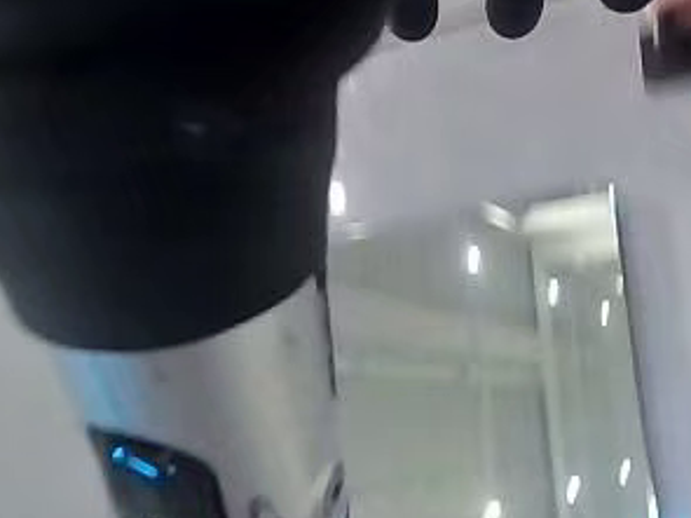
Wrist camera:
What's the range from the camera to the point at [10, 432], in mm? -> 1030mm, roughly.
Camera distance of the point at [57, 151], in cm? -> Depth: 7.2cm.
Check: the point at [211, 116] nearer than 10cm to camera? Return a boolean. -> true
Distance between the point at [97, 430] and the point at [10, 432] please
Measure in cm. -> Looks like 104.2cm.
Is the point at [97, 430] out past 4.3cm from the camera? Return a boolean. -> true
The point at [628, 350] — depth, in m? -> I'd say 0.570m.
